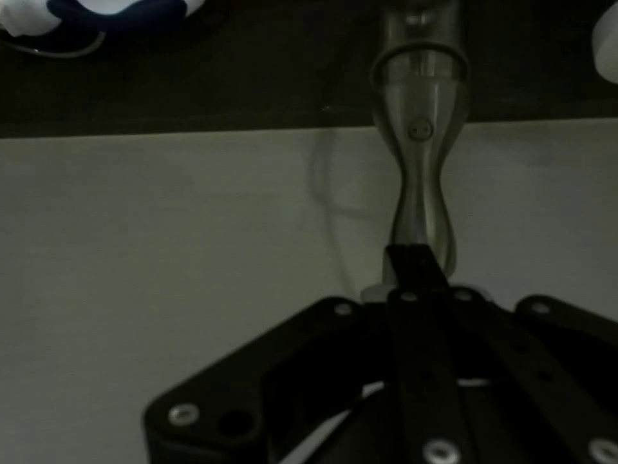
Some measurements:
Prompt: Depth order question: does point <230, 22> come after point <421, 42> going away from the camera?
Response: yes

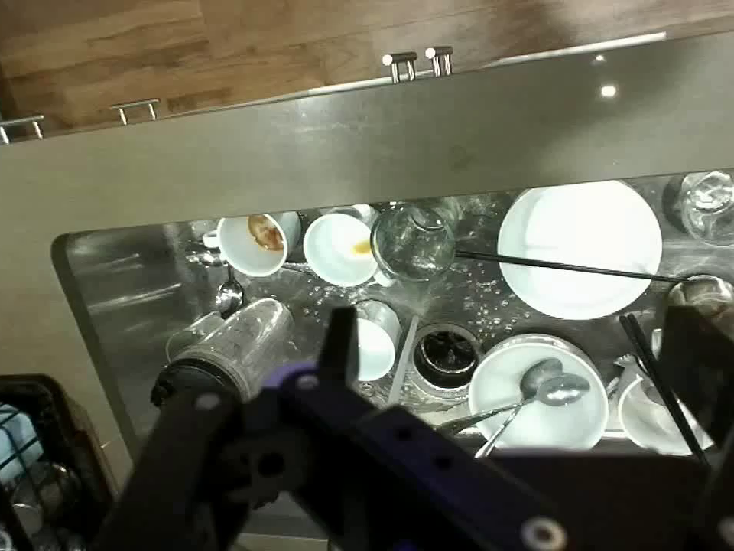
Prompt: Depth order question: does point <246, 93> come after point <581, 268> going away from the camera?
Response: yes

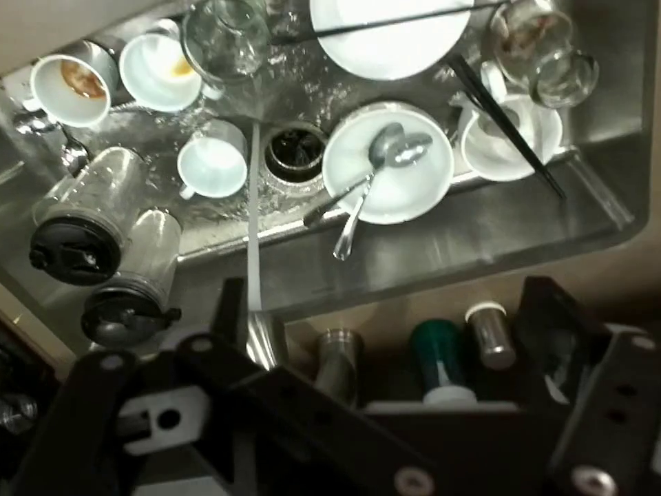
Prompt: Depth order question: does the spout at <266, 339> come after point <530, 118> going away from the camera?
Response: no

